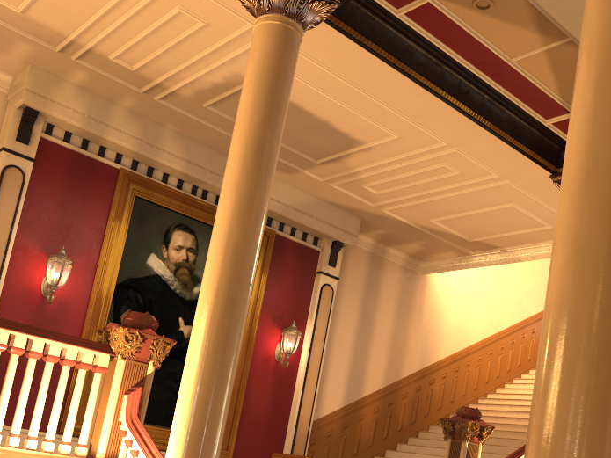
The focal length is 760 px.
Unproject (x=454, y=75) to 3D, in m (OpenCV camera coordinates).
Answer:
(1.39, -1.43, 7.50)

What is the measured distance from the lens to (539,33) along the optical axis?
22.3ft

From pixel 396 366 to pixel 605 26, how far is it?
11021mm

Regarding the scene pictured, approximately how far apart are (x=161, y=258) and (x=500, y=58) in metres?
5.21

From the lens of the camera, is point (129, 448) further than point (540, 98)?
No

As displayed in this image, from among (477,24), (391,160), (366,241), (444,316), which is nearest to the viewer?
(477,24)

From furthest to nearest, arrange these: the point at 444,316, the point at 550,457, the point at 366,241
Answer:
1. the point at 444,316
2. the point at 366,241
3. the point at 550,457

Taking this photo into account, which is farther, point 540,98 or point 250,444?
point 250,444

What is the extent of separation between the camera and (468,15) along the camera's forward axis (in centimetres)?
674

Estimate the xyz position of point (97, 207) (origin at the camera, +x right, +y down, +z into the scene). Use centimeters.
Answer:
(-263, -24, 995)

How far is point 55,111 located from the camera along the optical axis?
371 inches

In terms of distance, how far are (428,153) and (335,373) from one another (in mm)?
4343

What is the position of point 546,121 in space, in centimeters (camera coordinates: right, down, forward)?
(248, -109, 811)

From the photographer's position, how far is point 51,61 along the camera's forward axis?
9166 millimetres

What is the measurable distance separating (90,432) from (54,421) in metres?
0.40

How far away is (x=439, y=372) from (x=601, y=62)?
38.7 ft

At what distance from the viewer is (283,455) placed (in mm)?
7771

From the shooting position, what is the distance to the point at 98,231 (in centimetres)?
990

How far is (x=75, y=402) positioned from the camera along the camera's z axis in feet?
18.9

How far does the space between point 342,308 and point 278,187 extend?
2.50m

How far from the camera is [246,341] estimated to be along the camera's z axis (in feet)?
36.0

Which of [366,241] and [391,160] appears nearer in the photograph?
[391,160]

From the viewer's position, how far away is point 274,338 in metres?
11.4
